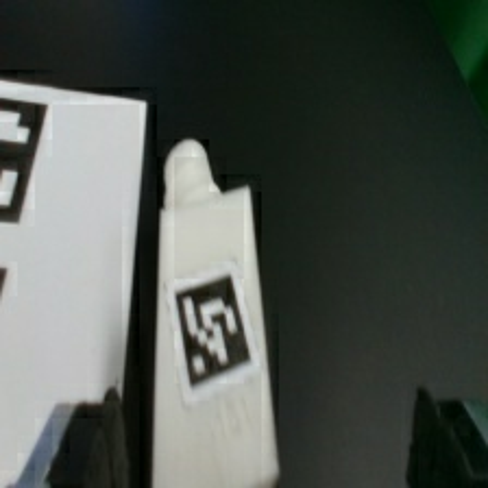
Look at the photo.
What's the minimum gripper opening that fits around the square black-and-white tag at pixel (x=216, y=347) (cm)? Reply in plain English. Probably around 2.3 centimetres.
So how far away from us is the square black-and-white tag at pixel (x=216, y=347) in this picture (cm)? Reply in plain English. 10.8 centimetres from the camera.
